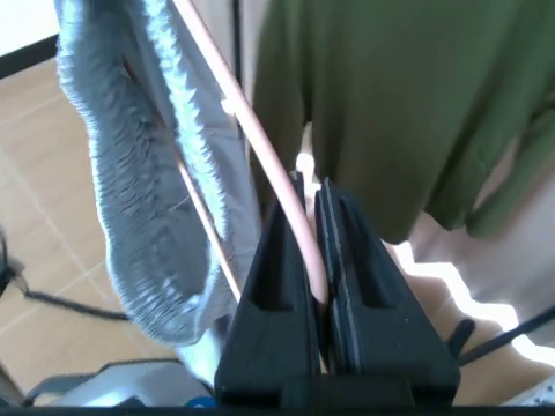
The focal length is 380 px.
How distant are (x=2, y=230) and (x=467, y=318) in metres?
1.50

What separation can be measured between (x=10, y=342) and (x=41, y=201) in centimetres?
49.1

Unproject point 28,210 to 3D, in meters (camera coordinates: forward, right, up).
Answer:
(1.328, -0.874, -0.010)

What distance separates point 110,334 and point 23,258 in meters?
0.43

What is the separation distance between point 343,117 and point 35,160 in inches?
53.11

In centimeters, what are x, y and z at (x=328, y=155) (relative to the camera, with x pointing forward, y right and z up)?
(64.1, 8.7, 8.9)

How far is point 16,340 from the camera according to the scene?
1.09 metres

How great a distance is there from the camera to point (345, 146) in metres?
0.61

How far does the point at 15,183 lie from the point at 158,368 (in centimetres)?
101.2

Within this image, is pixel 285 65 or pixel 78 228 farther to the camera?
pixel 78 228

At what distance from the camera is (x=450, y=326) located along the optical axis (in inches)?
39.62

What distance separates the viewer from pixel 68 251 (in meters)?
1.24

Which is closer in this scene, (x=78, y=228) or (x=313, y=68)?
(x=313, y=68)

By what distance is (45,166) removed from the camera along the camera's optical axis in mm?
1425

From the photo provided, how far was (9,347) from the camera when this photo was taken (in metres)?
1.08

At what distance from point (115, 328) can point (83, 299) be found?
5.91 inches

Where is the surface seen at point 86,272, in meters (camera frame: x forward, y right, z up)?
(1.199, -0.606, -0.204)

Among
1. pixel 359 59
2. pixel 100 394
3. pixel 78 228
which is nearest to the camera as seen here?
pixel 359 59

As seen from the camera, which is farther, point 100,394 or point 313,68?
point 100,394

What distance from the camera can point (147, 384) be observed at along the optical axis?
0.79 m

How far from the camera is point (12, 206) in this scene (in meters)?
1.34

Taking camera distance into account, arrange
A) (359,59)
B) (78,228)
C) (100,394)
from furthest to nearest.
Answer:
(78,228) → (100,394) → (359,59)

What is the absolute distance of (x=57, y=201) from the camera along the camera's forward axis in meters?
1.34
